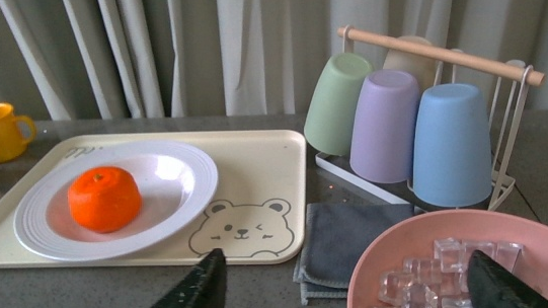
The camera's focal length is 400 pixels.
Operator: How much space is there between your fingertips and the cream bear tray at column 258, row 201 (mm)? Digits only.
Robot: 400
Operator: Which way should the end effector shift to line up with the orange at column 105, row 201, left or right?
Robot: left
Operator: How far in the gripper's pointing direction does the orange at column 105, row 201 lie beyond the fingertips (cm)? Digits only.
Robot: 27.0
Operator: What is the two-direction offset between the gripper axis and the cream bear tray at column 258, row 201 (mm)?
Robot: left: 76 and down: 209
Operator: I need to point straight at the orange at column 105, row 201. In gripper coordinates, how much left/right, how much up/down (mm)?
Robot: left: 226 and down: 167
